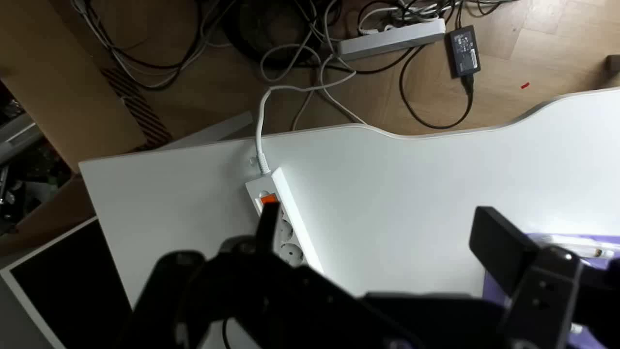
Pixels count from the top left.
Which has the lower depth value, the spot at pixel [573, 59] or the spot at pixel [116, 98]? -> The spot at pixel [573, 59].
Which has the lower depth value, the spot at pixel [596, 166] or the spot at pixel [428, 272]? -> The spot at pixel [596, 166].
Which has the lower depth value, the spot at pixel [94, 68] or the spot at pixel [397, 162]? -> The spot at pixel [397, 162].
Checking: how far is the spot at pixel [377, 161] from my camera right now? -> 20.2 inches.
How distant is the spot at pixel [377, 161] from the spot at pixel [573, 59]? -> 38.4 inches.
